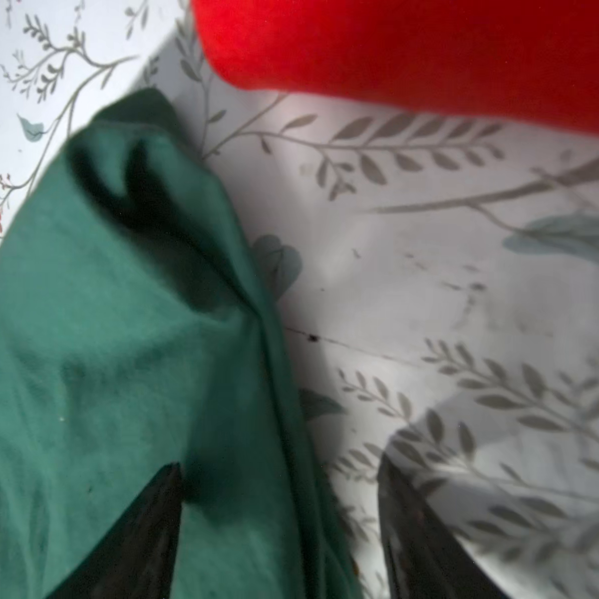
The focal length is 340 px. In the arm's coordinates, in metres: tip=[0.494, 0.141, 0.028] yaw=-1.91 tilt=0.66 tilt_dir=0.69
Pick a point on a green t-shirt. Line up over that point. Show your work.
Green t-shirt: pixel (108, 337)
Spot straight below the gripper: (277, 484)
Gap right in the picture ≈ -0.060 m
Gap up in the picture ≈ 0.034 m
Picture right, in the arm's axes = (cos(yaw), sin(yaw)) = (cos(-1.91), sin(-1.91)) = (-0.333, -0.943)
Picture up, in the arm's axes = (-sin(yaw), cos(yaw)) = (0.943, -0.333)
Move = gap right * picture right + gap up * picture up = -0.060 * (-0.333, -0.943) + 0.034 * (0.943, -0.333) = (0.052, 0.045) m
New position = tip + move = (0.494, 0.141) + (0.052, 0.045) = (0.546, 0.186) m
Distance to move = sqrt(0.052^2 + 0.045^2) = 0.069 m
Already lined up (within 0.02 m)? 0.069 >= 0.02, so no
